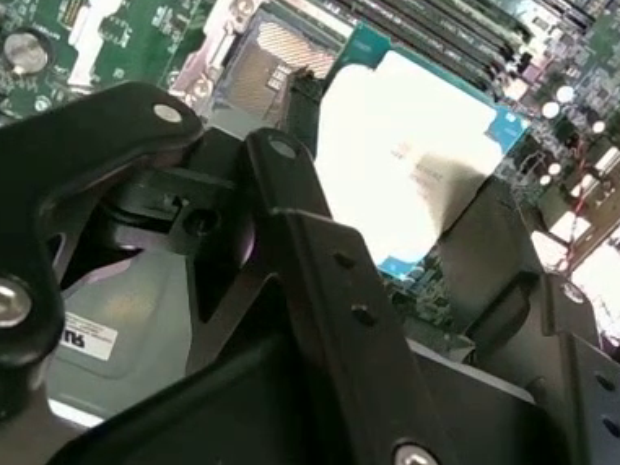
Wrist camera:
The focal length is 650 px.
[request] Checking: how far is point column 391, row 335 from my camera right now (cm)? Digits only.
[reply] 8.0
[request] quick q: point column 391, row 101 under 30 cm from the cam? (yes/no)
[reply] yes
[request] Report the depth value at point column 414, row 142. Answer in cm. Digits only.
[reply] 14.5
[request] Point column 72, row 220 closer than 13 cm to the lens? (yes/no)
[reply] yes
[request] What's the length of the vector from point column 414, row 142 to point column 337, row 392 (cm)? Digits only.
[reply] 8.7
